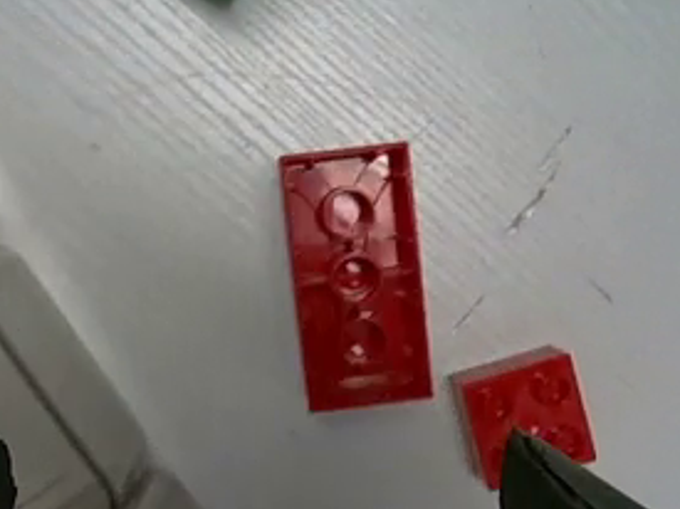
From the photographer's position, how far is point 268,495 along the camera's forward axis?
28.0 centimetres

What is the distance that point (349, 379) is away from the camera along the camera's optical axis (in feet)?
0.784

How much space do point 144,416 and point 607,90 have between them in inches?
6.34

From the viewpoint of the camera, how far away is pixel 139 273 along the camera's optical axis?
0.274 metres

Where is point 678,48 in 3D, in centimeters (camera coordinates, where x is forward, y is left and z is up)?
(28.2, -9.5, 5.7)

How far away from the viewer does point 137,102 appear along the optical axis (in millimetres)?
272

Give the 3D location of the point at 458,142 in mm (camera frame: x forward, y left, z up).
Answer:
(279, -33, 31)

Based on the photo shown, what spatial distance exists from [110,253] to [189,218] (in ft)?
0.081

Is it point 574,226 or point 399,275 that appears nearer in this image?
point 399,275

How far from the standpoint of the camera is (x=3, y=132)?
0.270m

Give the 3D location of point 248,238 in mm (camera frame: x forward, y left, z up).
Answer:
(276, 26, 4)

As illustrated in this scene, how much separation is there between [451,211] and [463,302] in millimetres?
26

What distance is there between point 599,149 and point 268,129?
0.094m

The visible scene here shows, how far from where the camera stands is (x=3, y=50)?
26.8 centimetres

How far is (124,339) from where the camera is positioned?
27.5 centimetres

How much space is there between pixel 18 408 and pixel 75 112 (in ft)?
0.283

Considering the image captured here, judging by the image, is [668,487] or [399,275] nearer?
[399,275]

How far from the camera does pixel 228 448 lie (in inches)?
10.97

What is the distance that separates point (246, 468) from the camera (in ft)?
0.917

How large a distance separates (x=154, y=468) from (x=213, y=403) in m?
0.026
